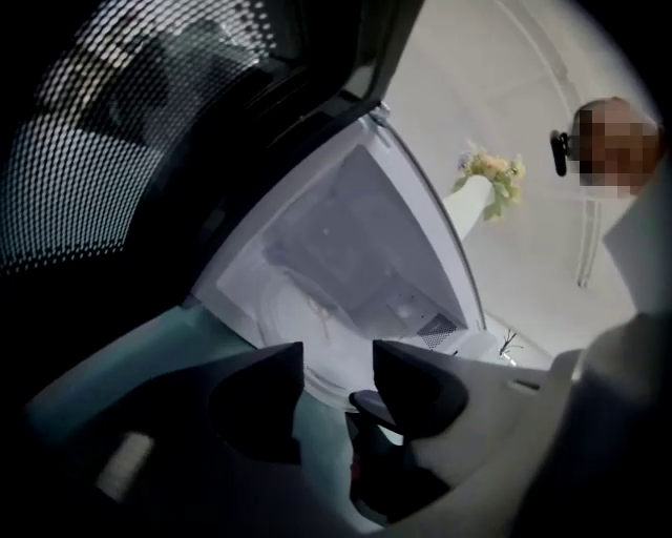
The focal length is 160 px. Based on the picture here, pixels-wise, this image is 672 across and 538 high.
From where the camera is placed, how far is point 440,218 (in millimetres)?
129

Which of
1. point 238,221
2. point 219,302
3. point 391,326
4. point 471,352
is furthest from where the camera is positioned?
point 391,326

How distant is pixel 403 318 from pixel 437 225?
22.0cm

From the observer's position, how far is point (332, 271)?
0.399 m

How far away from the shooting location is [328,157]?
0.333 ft

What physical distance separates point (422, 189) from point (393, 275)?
31.1cm

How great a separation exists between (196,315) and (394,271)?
0.404 metres

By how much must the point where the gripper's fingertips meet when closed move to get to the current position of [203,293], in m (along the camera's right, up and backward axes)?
(-0.131, 0.028, -0.006)

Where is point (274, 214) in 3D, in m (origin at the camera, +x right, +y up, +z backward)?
(-0.048, 0.038, -0.109)

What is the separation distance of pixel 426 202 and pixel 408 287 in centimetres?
25.8

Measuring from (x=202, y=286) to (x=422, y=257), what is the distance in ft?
0.779

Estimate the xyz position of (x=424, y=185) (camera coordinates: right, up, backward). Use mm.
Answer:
(73, 70, -118)

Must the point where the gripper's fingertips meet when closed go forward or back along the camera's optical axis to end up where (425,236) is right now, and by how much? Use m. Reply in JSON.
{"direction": "forward", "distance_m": 0.027}

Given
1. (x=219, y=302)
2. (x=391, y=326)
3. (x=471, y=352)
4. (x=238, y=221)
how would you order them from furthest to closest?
(x=391, y=326), (x=471, y=352), (x=219, y=302), (x=238, y=221)

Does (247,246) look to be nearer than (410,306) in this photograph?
Yes

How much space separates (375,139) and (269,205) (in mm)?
96

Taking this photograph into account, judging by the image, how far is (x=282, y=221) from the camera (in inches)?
11.99

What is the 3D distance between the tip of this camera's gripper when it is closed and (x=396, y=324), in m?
0.225

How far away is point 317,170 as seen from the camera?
105mm

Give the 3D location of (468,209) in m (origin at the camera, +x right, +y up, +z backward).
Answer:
(0.251, 0.110, -0.248)

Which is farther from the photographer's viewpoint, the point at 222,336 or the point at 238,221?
the point at 222,336

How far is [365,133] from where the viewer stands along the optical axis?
100 millimetres

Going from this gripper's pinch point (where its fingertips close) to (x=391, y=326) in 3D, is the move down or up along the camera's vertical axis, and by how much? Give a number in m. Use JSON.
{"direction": "down", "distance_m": 0.070}

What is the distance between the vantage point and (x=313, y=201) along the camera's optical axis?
0.326 m

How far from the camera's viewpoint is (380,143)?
0.105m

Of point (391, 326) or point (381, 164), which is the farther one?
point (391, 326)

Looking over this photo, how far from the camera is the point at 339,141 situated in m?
0.097
